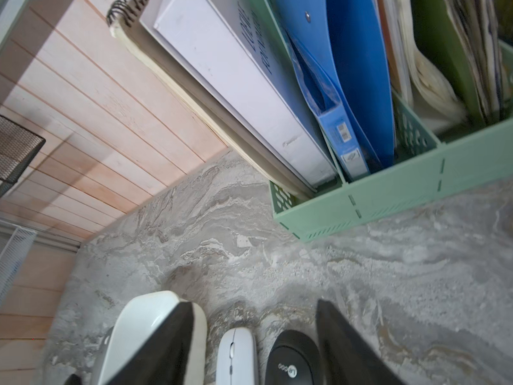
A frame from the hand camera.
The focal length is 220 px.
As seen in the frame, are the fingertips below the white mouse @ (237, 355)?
No
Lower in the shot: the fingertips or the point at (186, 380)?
The point at (186, 380)
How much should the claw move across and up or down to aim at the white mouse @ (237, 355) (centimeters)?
Left by 2.4 cm and down by 20.4 cm
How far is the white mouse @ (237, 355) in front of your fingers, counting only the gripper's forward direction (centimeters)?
9.2 cm
